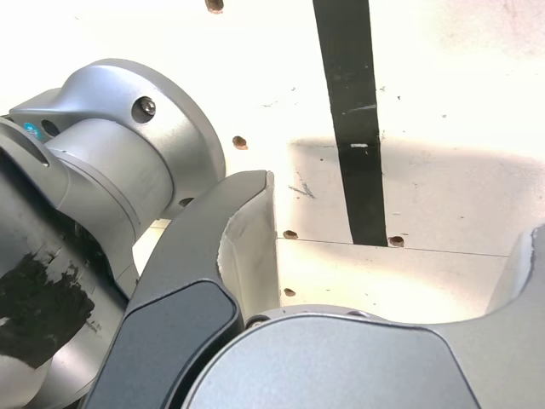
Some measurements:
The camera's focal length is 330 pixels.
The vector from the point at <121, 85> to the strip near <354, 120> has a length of 11 cm.
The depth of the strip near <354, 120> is 15 cm.
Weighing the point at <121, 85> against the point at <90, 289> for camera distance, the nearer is the point at <90, 289>.
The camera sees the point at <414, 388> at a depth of 5 cm.
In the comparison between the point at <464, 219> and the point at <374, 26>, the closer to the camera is the point at <374, 26>.
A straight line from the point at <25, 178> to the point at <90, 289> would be 5 cm long.
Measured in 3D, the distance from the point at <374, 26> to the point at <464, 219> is 10 cm.
